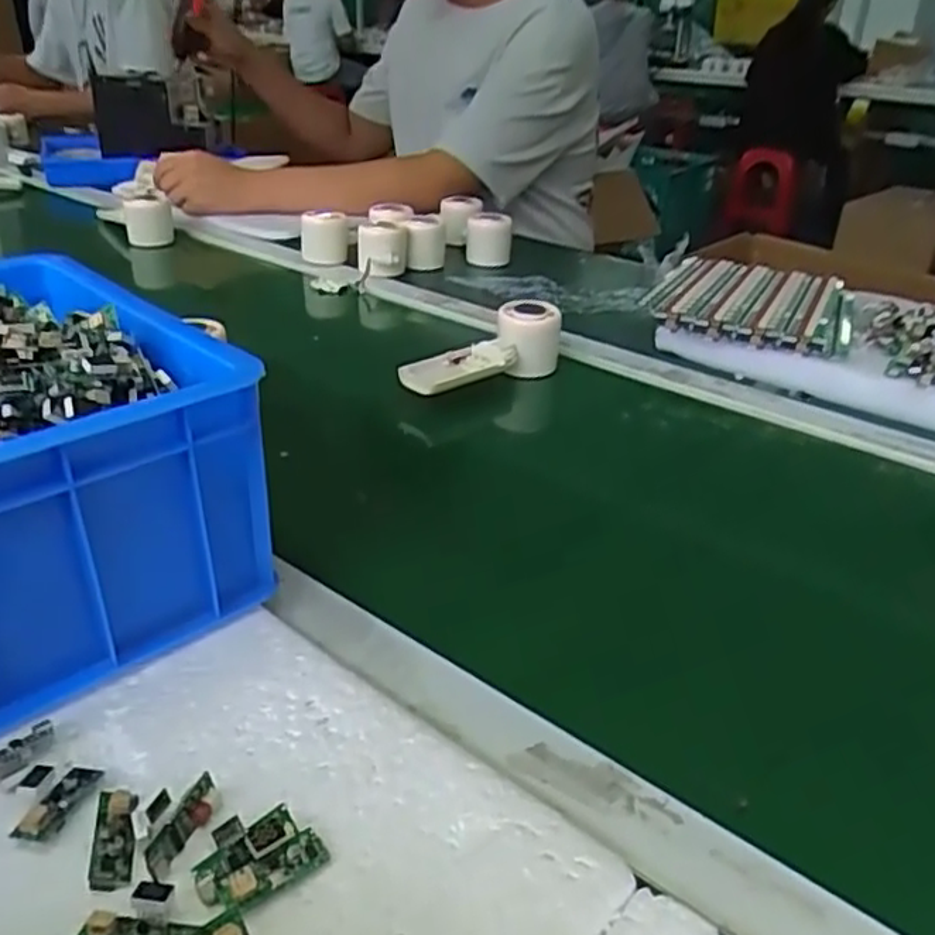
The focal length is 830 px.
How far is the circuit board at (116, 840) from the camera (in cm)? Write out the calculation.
Edge pixels: (120, 789), (108, 891)
Real span ≈ 3.8 cm
Apparent span = √((120 - 108)² + (891 - 789)²) = 103 px
Distance = focal length · real span / apparent span = 830 · 3.8 / 103 = 30.6 cm
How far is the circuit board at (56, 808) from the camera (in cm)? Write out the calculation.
Edge pixels: (88, 768), (26, 840)
Real span ≈ 3.6 cm
Apparent span = √((88 - 26)² + (840 - 768)²) = 95 px
Distance = focal length · real span / apparent span = 830 · 3.6 / 95 = 31.5 cm
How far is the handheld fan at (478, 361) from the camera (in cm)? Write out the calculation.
Edge pixels: (398, 368), (559, 341)
Real span ≈ 14.1 cm
Apparent span = √((559 - 398)² + (368 - 341)²) = 163 px
Distance = focal length · real span / apparent span = 830 · 14.1 / 163 = 71.8 cm
